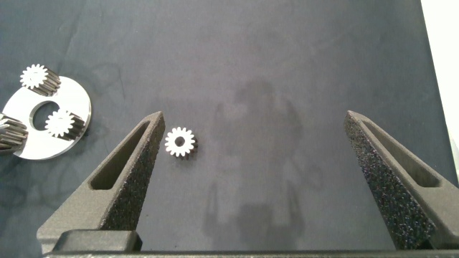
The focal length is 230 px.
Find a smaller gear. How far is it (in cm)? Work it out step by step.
Location: (64, 125)
Opposite edges: (60, 138), (68, 112)
Size in the image = √((68 - 60)² + (138 - 112)²) = 27 px
Physical size ≈ 3.9 cm
Depth = focal length · physical size / size in the image = 230 · 3.9 / 27 = 33.2 cm
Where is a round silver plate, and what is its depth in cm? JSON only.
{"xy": [44, 147], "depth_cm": 34.9}
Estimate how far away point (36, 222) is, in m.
0.327
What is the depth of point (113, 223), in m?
0.073
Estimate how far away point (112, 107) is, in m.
0.373
